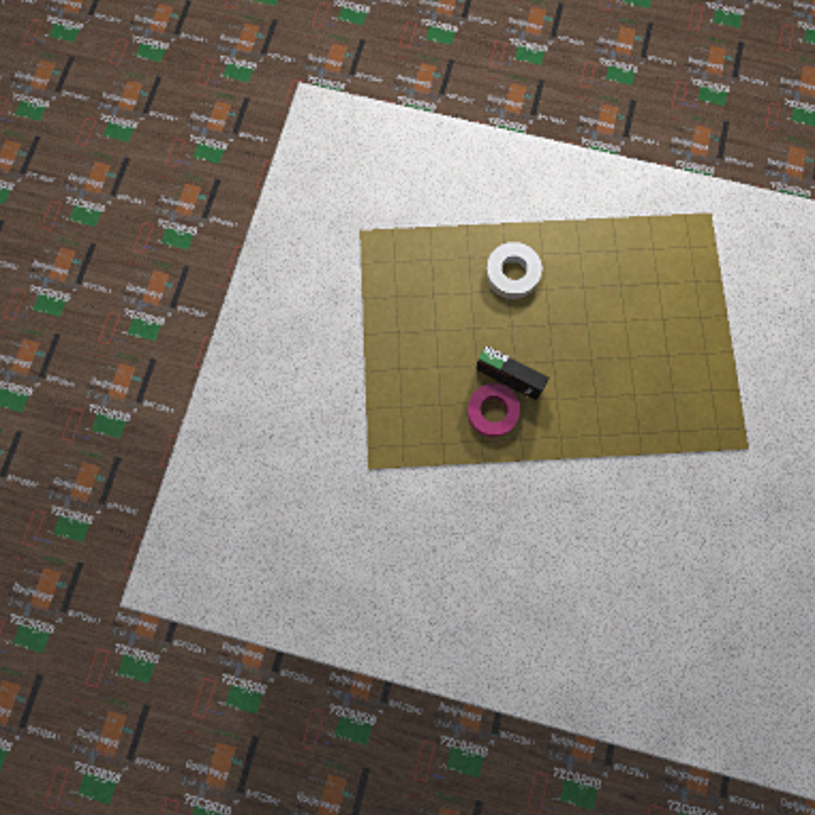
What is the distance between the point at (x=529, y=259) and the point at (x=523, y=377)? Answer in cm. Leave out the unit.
15.9

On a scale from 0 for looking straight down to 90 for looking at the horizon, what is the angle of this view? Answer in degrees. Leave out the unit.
12

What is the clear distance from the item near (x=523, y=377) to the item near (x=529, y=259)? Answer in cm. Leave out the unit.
8.1

